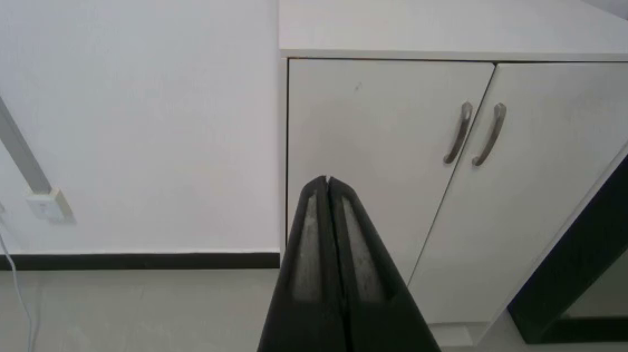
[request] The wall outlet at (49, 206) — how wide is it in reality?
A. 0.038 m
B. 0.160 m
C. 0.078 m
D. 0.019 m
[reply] C. 0.078 m
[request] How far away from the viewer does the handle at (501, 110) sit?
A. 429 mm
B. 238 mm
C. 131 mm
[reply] A. 429 mm
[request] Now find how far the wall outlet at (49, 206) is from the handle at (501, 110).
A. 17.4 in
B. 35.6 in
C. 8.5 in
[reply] B. 35.6 in
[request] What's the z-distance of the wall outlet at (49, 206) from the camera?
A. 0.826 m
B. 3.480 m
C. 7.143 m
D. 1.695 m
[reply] A. 0.826 m
